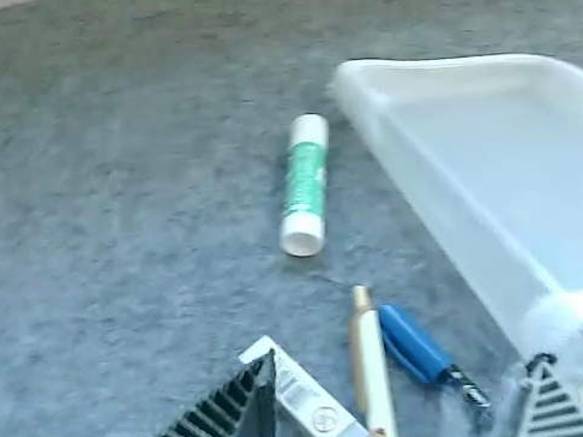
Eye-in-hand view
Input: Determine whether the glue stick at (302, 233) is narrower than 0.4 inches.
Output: No.
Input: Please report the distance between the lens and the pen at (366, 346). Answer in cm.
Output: Roughly 24.1 centimeters.
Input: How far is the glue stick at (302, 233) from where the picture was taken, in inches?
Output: Roughly 10.5 inches.
